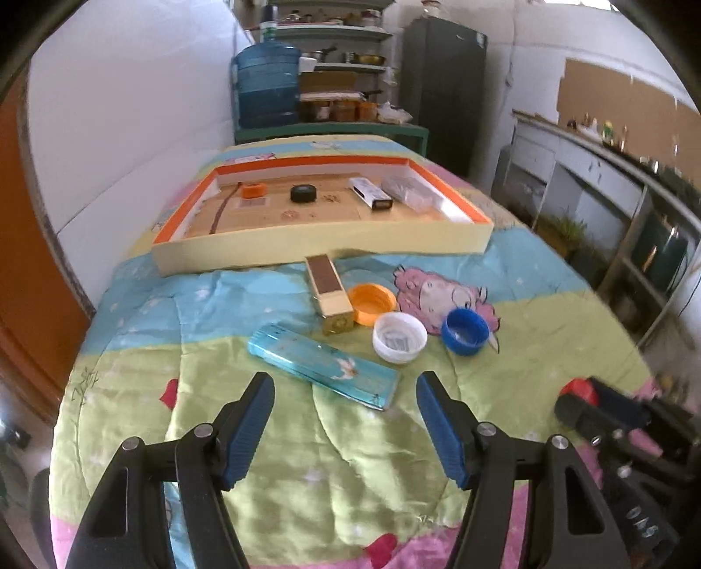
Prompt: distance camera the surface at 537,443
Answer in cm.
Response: The surface at 537,443 has a depth from the camera of 6.5 centimeters.

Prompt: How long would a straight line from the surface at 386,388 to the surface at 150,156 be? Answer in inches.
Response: The distance of the surface at 386,388 from the surface at 150,156 is about 16.3 inches.

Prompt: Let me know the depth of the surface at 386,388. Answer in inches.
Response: The z-distance from the camera to the surface at 386,388 is 4.9 inches.

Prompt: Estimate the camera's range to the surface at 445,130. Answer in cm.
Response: From the viewpoint of this photo, the surface at 445,130 is 172.6 centimeters away.

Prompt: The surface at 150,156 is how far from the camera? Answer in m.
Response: From the lens, the surface at 150,156 is about 0.262 meters away.

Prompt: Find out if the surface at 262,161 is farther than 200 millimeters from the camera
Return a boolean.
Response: True

